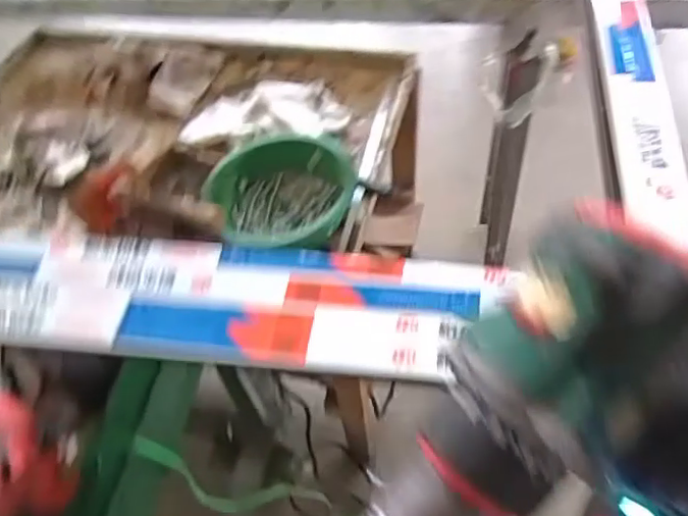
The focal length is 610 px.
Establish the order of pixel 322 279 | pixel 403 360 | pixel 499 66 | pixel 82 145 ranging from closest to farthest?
pixel 403 360 < pixel 322 279 < pixel 499 66 < pixel 82 145

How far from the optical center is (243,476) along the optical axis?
1.144m

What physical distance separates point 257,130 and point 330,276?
57.0 cm

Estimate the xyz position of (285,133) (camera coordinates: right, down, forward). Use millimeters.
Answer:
(-91, -196, 953)

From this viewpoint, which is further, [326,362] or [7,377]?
[7,377]

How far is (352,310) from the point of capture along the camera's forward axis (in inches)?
18.37

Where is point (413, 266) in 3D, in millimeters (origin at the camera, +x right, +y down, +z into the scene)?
(56, 7, 490)

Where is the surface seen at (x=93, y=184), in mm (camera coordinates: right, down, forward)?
(-408, -120, 993)

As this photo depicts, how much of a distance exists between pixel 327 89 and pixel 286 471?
0.723 m

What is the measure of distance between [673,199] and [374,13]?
54.8cm

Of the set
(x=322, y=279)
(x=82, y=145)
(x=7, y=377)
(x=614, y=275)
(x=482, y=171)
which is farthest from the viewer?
(x=482, y=171)

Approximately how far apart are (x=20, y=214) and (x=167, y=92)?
0.348 meters

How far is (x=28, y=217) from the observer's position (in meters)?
0.975

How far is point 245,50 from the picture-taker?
1178mm

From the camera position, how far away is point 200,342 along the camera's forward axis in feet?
1.521

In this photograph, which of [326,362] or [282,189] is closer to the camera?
[326,362]

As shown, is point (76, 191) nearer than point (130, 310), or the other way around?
point (130, 310)

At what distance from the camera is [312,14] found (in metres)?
0.903

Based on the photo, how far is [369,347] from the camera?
1.471 ft

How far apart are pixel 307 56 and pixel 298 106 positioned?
20.4 cm

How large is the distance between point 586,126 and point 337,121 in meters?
0.761

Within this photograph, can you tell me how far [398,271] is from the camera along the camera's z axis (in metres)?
0.493

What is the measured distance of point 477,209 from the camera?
64.68 inches
